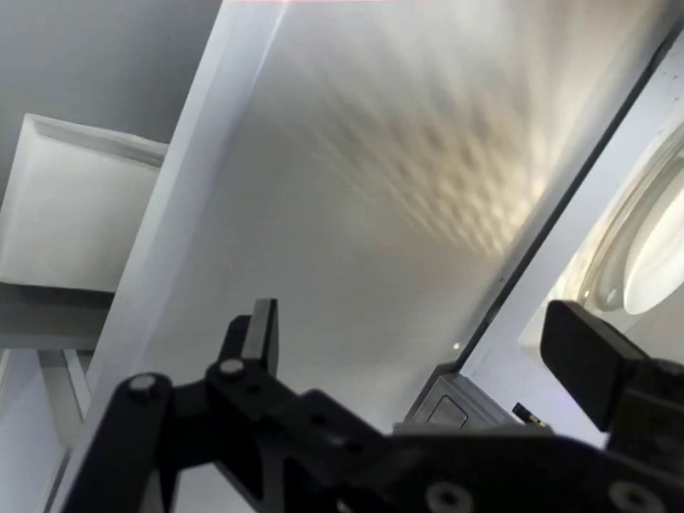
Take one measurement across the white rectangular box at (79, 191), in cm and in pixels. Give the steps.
Actual size ≈ 12.3 cm
Edges: (56, 287), (96, 128)
Apparent size = √((96 - 56)² + (287 - 128)²) = 164 px
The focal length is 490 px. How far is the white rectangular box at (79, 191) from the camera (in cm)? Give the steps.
Distance = focal length · actual size / apparent size = 490 · 12.3 / 164 = 36.8 cm
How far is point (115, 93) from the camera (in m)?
0.361
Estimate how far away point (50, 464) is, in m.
0.342
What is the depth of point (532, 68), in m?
0.312
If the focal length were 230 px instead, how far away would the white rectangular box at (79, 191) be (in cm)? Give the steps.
Distance = focal length · actual size / apparent size = 230 · 12.3 / 164 = 17.2 cm
